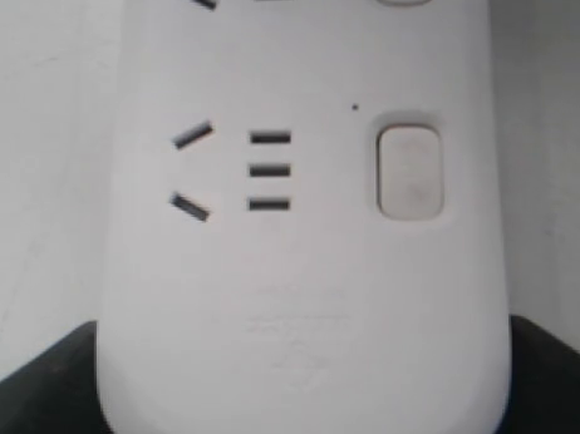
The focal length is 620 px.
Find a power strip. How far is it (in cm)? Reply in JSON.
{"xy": [305, 315], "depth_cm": 10.5}
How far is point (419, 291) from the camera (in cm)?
10.4
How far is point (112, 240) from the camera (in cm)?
11.3
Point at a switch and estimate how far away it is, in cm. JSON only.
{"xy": [408, 149], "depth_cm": 11.1}
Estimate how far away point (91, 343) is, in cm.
10.9
